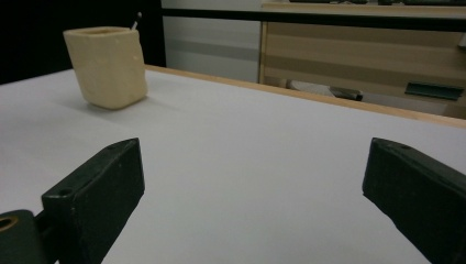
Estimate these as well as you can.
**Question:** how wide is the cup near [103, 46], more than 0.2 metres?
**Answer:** No

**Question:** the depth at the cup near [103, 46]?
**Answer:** 0.319 metres

